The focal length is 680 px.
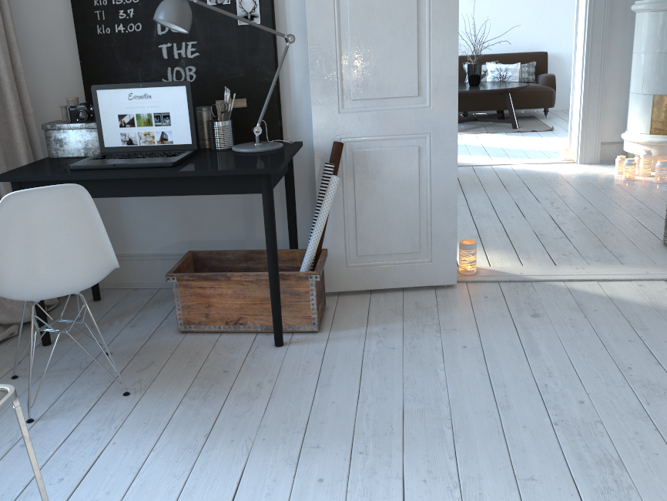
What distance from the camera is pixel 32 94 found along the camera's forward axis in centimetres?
336

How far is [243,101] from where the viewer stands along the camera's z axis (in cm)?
309

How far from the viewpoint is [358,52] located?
302 centimetres

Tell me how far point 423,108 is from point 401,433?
1.55 meters

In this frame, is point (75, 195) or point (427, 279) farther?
point (427, 279)

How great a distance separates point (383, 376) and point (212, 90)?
158 centimetres

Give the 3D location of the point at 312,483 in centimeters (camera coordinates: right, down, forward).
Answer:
(-6, 67, 196)

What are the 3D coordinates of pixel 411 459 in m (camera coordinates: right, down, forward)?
(0.23, 0.63, 2.05)

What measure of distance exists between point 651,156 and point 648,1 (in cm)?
119

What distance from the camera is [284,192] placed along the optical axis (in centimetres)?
339

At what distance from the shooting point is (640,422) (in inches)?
86.5

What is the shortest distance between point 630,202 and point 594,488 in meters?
3.35

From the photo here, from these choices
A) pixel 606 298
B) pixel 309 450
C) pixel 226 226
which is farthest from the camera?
pixel 226 226

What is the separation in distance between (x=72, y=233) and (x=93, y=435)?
2.21 ft

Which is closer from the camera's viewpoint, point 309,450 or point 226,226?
point 309,450

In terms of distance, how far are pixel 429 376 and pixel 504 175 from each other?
3.65m

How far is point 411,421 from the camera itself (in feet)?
7.40

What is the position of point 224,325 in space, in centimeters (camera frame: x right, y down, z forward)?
(-48, 33, 298)

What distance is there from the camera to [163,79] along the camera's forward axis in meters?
3.21

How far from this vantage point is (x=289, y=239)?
3.24 meters

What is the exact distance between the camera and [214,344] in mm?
2884

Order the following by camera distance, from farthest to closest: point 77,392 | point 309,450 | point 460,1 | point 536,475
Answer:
point 460,1 → point 77,392 → point 309,450 → point 536,475

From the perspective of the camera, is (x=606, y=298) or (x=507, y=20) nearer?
(x=606, y=298)
